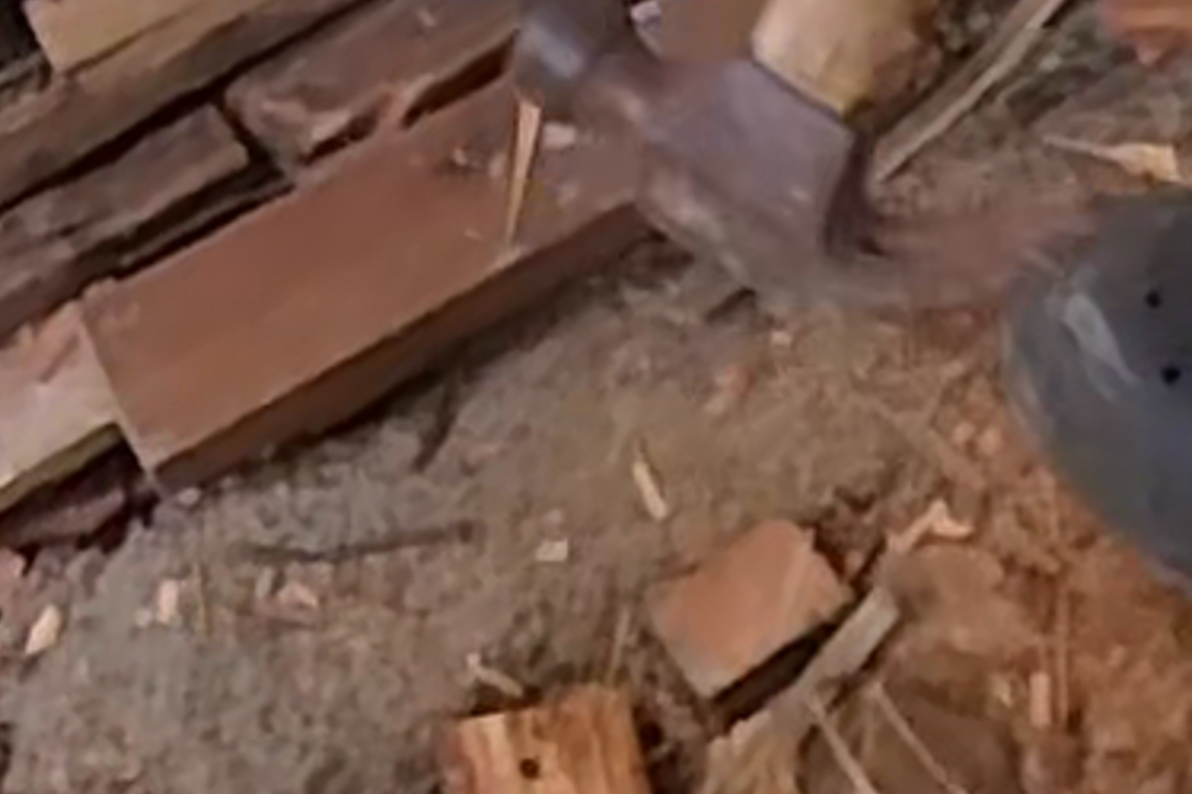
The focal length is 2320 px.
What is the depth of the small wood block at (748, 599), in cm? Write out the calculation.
Endpoints: (667, 659), (829, 557)
Actual size: about 6.0 cm
Apparent size = sqrt((829 - 667)^2 + (659 - 557)^2) = 191 px
Distance = focal length * actual size / apparent size = 2320 * 6.0 / 191 = 72.9 cm
